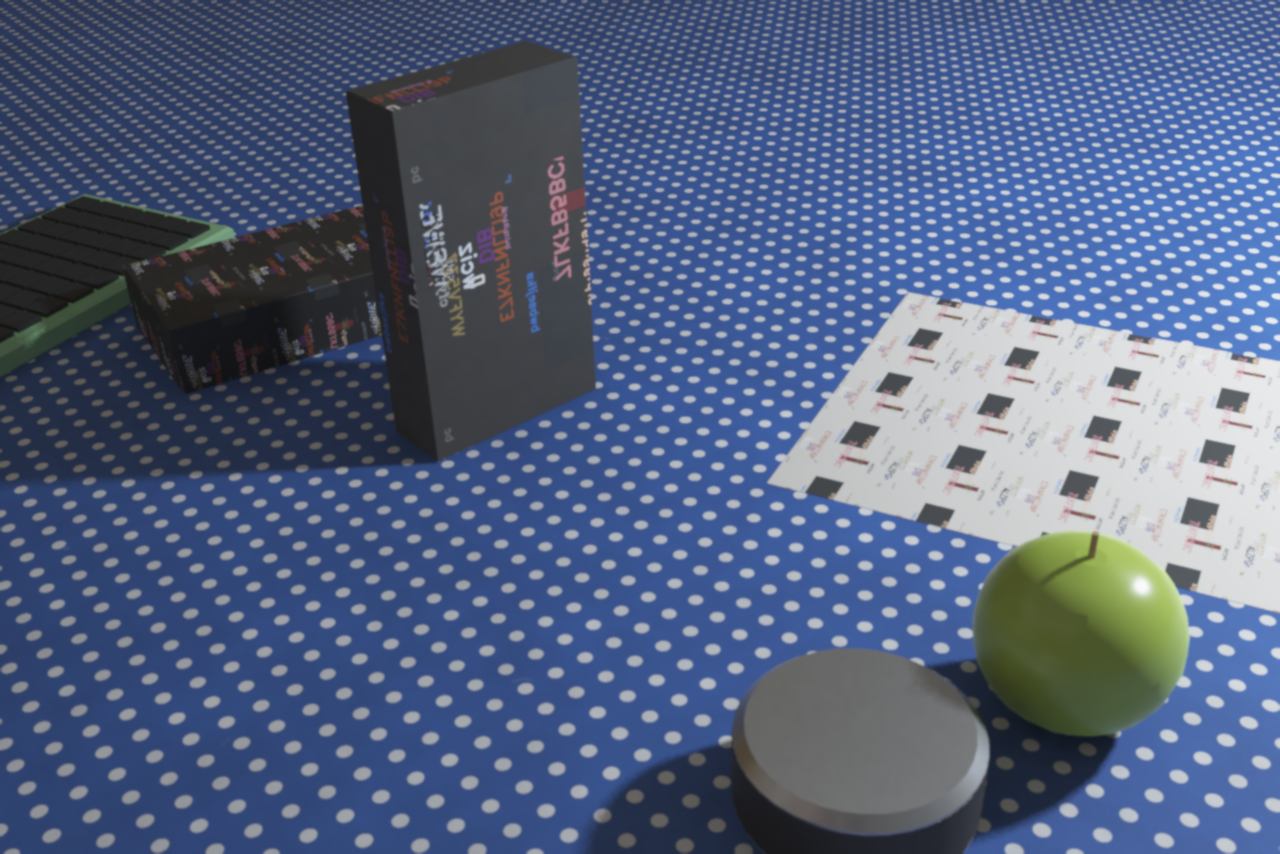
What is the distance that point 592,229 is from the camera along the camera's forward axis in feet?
2.93

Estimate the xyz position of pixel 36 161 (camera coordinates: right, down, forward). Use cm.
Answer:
(-44.0, -19.4, 102.6)

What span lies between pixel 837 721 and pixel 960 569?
0.476ft

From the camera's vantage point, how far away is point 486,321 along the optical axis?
0.66 m

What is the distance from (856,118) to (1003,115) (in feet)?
0.35

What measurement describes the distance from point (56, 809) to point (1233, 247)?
70.3 cm

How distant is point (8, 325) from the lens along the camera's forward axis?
2.530 feet

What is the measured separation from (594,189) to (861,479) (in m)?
0.38

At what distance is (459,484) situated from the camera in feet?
2.16

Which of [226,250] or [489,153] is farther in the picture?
[226,250]

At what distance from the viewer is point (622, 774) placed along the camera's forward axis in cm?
50.0

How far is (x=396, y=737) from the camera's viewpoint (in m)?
0.52

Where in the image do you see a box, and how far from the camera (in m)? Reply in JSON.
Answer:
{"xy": [257, 299], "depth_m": 0.739}

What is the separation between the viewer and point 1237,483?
63.7 centimetres

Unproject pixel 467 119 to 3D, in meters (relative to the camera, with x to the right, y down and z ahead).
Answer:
(-0.074, -0.132, 0.606)

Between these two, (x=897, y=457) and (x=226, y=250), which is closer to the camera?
(x=897, y=457)

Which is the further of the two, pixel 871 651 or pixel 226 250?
pixel 226 250

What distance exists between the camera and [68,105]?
3.700 feet
